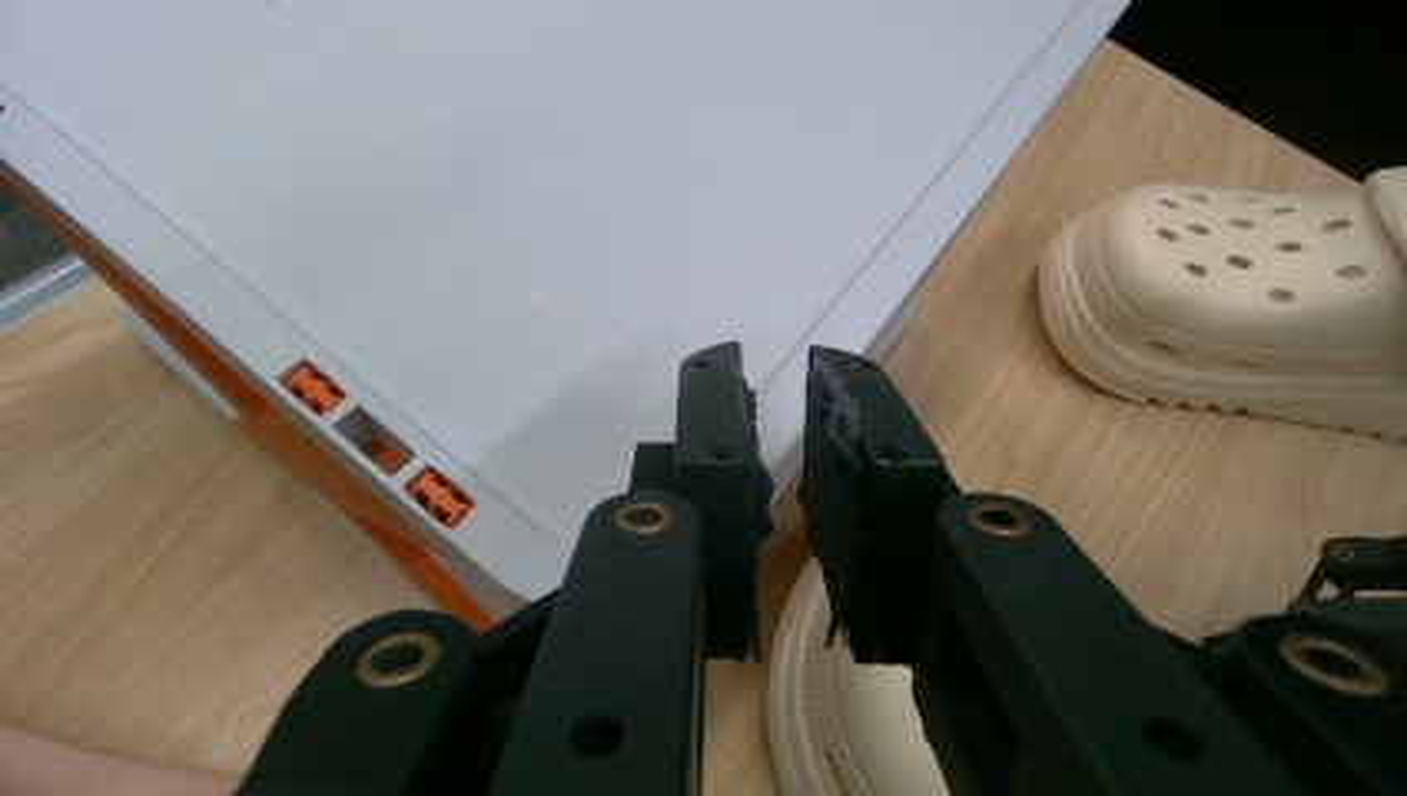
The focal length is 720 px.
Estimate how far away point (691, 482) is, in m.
0.078
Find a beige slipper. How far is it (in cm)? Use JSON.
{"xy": [1222, 293], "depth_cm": 29.8}
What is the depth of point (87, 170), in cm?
11.1
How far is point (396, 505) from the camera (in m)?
0.098
